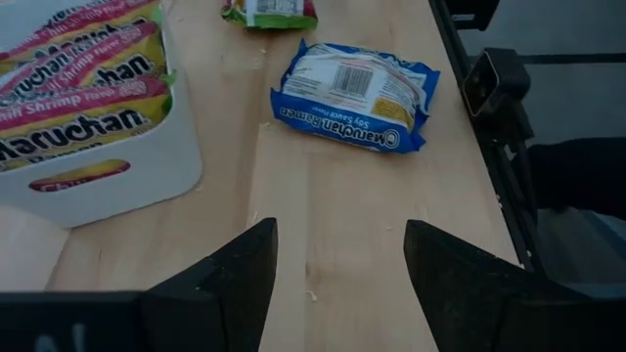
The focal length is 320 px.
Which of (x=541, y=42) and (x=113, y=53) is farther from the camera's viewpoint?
(x=541, y=42)

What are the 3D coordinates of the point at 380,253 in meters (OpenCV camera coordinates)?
(0.048, 0.056, 0.235)

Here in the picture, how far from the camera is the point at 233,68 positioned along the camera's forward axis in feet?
1.14

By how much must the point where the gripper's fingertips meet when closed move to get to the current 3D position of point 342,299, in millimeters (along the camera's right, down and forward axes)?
(9, 65, 110)

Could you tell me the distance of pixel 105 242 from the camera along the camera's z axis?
241 mm

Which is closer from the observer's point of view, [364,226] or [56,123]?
[56,123]

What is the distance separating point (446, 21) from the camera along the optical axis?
38.2cm

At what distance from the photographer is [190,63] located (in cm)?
35.3

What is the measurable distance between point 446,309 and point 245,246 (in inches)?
2.08

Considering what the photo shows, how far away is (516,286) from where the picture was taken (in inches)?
2.41

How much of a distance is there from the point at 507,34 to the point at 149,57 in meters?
1.91

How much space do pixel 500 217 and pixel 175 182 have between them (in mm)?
252

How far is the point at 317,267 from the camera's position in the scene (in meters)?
0.23

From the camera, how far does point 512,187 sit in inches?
9.97

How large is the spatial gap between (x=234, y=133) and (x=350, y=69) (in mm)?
120

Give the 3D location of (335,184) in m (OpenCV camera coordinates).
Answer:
(0.016, 0.004, 0.264)

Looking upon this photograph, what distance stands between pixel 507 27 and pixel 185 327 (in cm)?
207.6

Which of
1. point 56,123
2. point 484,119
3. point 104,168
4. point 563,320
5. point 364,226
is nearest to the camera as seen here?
point 563,320

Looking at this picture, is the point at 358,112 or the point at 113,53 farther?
the point at 358,112

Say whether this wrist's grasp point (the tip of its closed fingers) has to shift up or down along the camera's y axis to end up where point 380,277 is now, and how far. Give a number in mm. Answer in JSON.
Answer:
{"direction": "down", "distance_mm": 51}

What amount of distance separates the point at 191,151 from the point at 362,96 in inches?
5.60

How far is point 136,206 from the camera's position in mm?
249

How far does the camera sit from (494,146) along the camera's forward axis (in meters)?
0.27

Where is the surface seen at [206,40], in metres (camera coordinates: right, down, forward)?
(-0.129, -0.165, 0.375)

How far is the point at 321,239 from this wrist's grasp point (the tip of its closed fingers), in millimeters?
133

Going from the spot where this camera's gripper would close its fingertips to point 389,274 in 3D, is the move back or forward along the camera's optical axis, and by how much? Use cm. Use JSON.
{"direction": "forward", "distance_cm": 11.9}

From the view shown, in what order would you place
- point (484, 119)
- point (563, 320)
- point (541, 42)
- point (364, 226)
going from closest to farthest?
point (563, 320)
point (364, 226)
point (484, 119)
point (541, 42)
